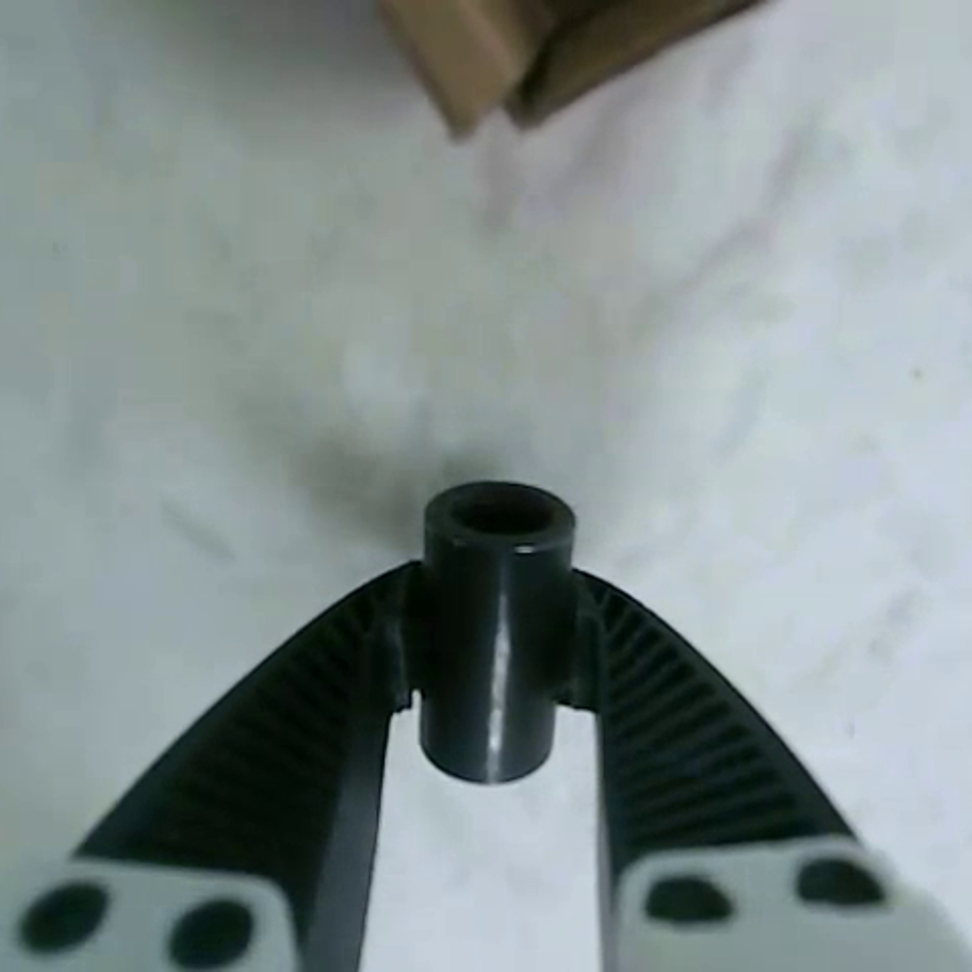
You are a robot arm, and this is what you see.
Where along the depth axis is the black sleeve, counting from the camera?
around 115 millimetres
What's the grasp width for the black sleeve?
around 21 millimetres
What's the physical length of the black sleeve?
around 41 millimetres
